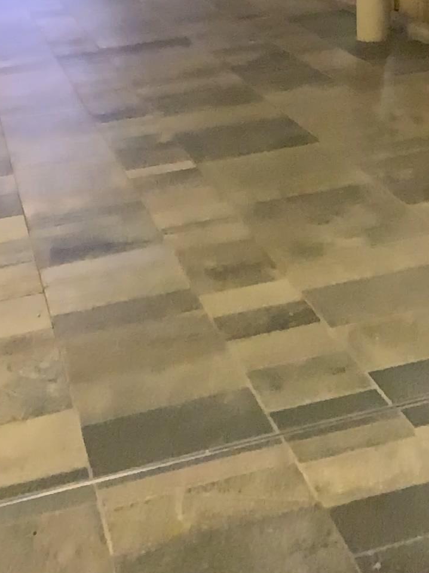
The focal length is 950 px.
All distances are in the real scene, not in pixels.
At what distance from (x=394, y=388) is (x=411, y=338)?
25 centimetres

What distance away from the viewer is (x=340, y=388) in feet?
8.16

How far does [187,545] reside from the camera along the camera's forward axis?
6.63 ft

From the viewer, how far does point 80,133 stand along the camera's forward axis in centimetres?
456

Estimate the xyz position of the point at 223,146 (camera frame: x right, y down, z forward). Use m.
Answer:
(0.04, -0.63, 4.24)

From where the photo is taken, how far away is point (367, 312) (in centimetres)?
282

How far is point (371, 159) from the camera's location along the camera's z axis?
3961mm

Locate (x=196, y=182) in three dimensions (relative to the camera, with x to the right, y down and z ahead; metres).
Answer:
(-0.07, -0.42, 3.87)

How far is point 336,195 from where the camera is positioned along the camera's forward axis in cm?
364

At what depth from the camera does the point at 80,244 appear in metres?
3.42

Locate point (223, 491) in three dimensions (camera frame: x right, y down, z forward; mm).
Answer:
(21, 452, 2161)

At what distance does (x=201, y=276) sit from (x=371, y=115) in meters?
1.79

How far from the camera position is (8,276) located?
3233 mm

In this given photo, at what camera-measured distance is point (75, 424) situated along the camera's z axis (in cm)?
244
